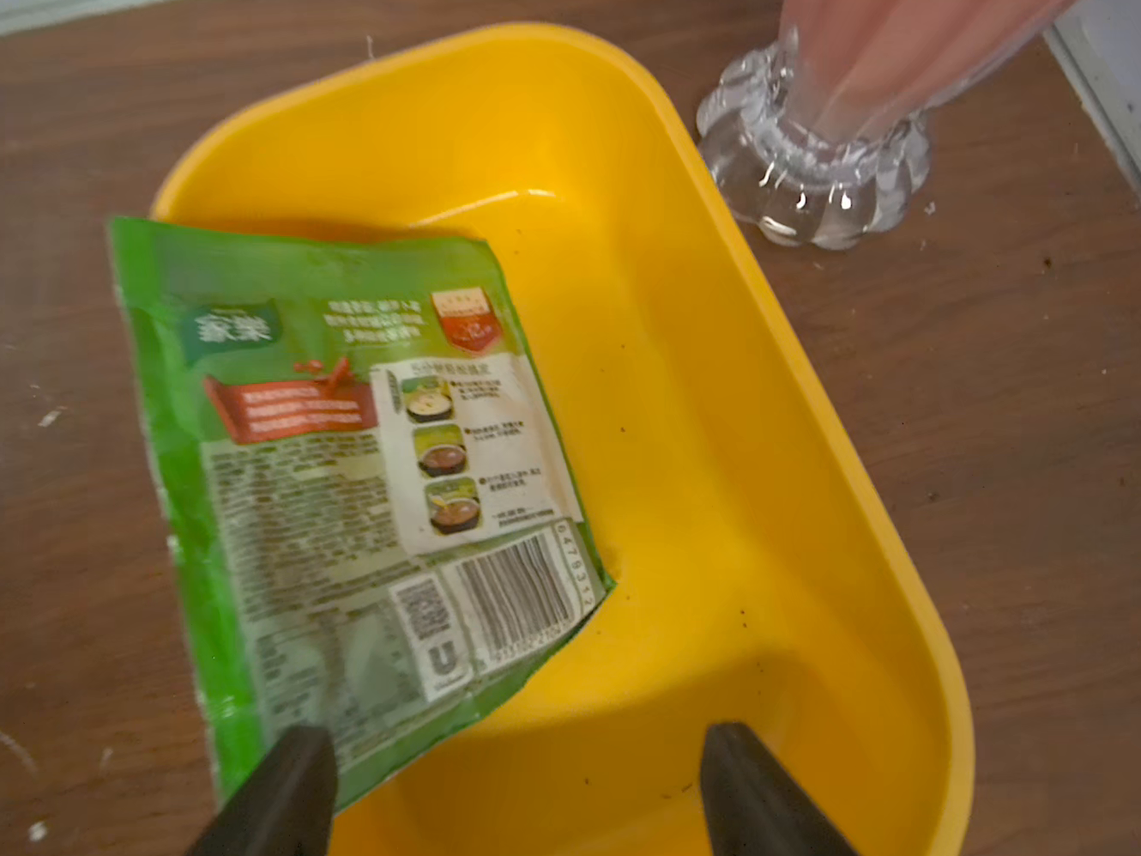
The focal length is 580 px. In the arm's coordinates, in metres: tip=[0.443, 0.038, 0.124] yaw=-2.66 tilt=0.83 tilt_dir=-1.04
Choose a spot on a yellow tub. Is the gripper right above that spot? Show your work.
Yellow tub: at (761, 473)
Spot straight below the gripper: (500, 703)
Error right in the picture ≈ 0.084 m
Error up in the picture ≈ 0.063 m
Picture right, in the arm's axes = (cos(yaw), sin(yaw)) = (cos(-2.66), sin(-2.66)) = (-0.886, -0.463)
Picture up, in the arm's axes = (-sin(yaw), cos(yaw)) = (0.463, -0.886)
Move = error right × picture right + error up × picture up = 0.084 × (-0.886, -0.463) + 0.063 × (0.463, -0.886) = (-0.045, -0.095) m
Target = tip + move = (0.443, 0.038) + (-0.045, -0.095) = (0.398, -0.057) m
Distance to move = √((-0.045)² + (-0.095)²) = 0.105 m
Lined up (within 0.02 m)? 0.105 ≥ 0.02, so no
